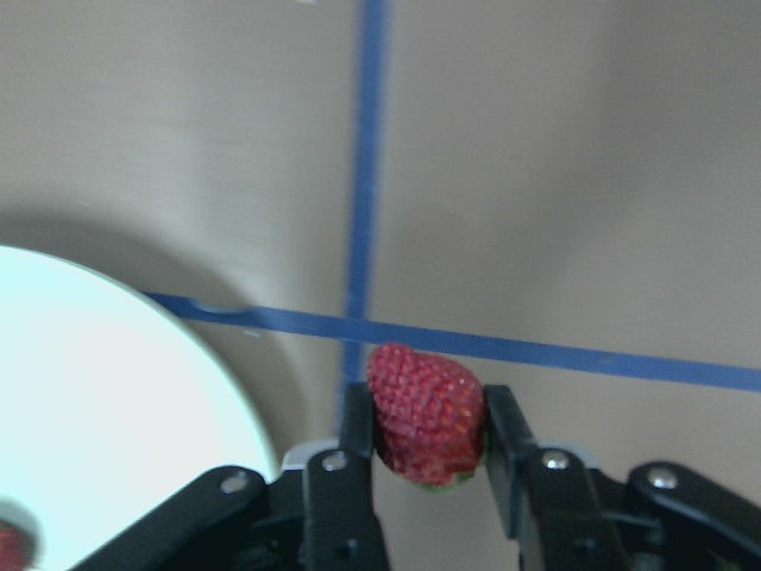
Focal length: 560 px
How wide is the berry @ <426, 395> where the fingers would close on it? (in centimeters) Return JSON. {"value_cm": 2.7}
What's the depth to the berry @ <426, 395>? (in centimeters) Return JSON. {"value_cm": 13.2}
